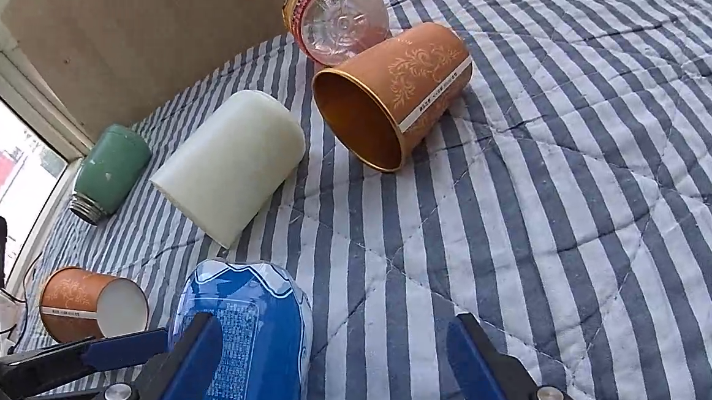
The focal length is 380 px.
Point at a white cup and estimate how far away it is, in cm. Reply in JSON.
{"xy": [233, 167], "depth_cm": 22.7}
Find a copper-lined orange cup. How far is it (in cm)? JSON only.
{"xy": [393, 100], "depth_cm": 18.2}
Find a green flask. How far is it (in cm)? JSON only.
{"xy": [111, 173], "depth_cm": 40.3}
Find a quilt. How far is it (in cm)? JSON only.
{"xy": [607, 161], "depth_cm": 15.2}
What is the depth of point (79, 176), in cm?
39.3
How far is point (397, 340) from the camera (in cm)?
15.9
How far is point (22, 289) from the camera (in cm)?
52.0
